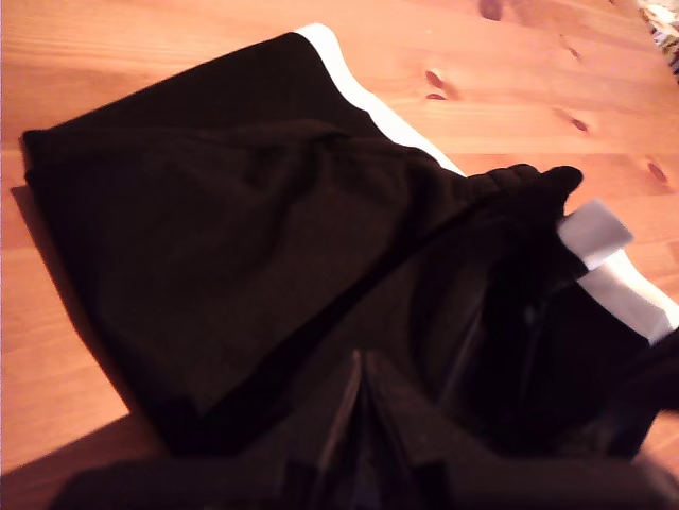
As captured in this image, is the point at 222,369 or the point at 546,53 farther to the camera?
the point at 546,53

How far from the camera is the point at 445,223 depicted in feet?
0.987

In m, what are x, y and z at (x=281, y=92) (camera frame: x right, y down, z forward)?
(-0.043, -0.107, 0.298)

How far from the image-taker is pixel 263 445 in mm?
84

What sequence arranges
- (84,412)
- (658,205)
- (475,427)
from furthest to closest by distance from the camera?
(658,205), (475,427), (84,412)

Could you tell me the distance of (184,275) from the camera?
227mm

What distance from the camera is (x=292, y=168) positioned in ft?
0.905

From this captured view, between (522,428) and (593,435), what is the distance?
0.041 m

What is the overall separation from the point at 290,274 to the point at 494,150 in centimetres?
22.1

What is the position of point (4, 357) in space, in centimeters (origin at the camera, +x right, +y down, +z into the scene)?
(-13.7, 3.7, 19.0)

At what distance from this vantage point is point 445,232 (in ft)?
0.985

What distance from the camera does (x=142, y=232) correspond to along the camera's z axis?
0.224 m

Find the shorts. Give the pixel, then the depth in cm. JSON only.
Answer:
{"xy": [233, 211], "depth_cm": 24.9}

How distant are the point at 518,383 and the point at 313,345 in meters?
0.123

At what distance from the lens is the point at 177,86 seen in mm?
267

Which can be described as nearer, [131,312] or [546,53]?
[131,312]

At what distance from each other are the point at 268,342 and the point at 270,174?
0.313 feet

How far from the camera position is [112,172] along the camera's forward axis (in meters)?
0.226
